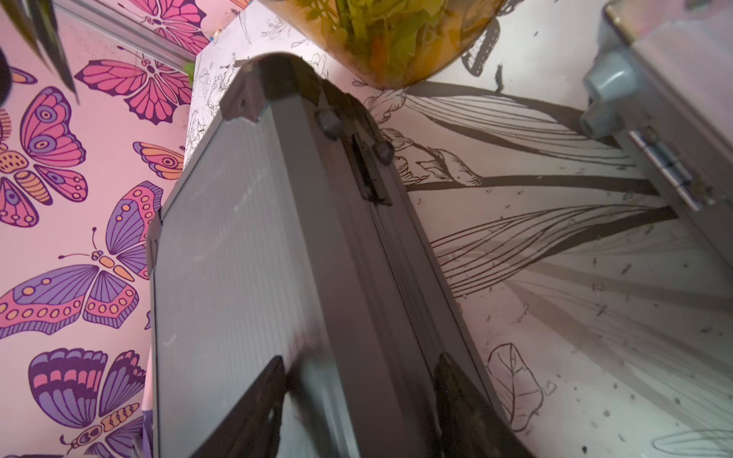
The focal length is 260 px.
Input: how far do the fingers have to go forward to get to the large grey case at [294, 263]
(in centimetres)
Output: That'd be 1.7 cm.
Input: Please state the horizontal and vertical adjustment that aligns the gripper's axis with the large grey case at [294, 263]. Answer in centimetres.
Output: Shift 2.5 cm left and 3.3 cm up.
